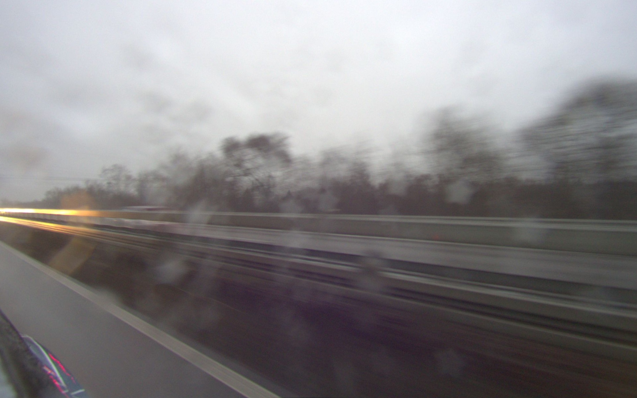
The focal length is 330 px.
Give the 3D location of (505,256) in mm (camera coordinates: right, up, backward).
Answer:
(1478, -442, -2644)

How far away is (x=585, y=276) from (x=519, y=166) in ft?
62.7

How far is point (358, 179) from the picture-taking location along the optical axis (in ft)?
79.3

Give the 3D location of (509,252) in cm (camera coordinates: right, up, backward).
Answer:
(153, -42, -269)

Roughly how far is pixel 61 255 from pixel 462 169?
22.5m

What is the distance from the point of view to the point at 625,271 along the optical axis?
2.34 m

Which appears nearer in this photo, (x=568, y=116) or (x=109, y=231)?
(x=109, y=231)

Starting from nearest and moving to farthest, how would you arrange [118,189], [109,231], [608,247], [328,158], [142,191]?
[608,247], [109,231], [328,158], [142,191], [118,189]

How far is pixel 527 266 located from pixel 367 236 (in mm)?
1438

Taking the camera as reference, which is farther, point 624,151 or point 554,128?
point 554,128

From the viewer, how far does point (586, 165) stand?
17.1m

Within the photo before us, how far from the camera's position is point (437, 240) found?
306 centimetres

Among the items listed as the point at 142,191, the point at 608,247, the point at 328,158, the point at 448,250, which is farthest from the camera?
the point at 142,191

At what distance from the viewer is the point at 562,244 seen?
97.6 inches

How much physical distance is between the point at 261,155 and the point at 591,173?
27535 mm

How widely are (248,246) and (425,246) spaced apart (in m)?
10.2

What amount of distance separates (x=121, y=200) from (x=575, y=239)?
2363 inches

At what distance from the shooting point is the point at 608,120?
14.5 meters

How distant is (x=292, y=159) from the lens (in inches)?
1415

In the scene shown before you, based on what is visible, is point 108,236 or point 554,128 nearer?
point 108,236

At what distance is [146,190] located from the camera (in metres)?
45.5

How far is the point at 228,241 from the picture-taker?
13345 millimetres

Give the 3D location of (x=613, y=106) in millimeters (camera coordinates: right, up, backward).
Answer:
(13453, 4099, -15304)
